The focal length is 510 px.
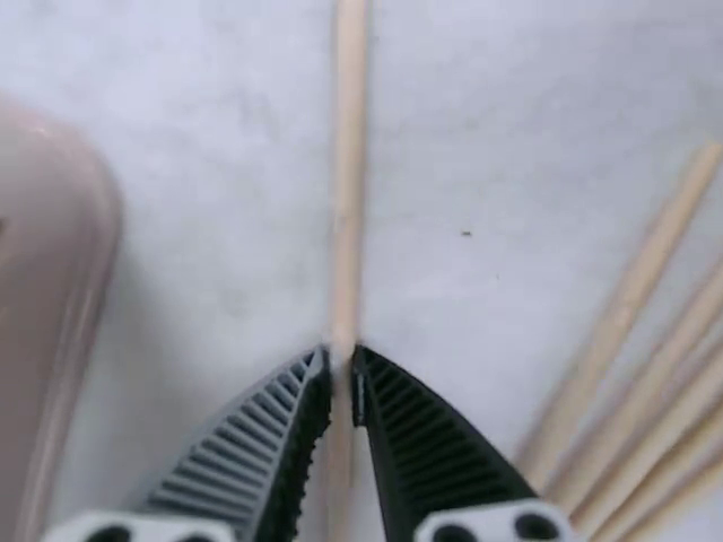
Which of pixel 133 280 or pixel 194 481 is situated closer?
pixel 194 481

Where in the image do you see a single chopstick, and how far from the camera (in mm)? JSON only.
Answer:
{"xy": [347, 169], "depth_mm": 115}

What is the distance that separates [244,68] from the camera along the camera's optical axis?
110mm

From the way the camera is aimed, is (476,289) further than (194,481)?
Yes

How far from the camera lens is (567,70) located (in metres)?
0.105

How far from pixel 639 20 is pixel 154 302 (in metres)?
0.125

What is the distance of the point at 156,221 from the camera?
0.122 metres

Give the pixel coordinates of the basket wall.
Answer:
[46,295]

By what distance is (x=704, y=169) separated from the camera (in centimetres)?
10.8

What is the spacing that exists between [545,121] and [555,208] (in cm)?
1.9

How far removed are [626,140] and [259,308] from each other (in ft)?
0.301

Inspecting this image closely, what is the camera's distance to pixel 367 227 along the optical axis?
0.119 metres

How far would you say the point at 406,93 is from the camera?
10.9 cm

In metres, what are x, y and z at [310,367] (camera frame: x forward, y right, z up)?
(0.118, -0.012, -0.022)

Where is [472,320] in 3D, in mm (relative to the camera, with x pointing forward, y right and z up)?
(124, 27, -11)

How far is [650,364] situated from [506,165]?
6.0 centimetres

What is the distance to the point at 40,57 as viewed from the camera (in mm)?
112

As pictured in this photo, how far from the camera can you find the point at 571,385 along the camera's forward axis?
0.416ft
